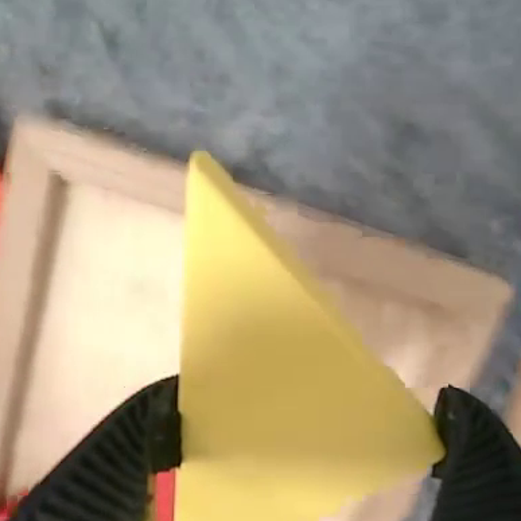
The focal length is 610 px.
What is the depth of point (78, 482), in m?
0.09
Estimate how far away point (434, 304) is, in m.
0.16
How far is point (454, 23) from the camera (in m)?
0.14
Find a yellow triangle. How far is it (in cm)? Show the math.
Position in the image: (317, 385)
Edges: (181, 369), (396, 377)
Span in pixels = √((396 − 181)² + (377 − 369)²) = 215 px
Real span ≈ 3.8 cm
Depth = focal length × real span ÷ span in pixels = 610 × 3.8 ÷ 215 = 10.8 cm
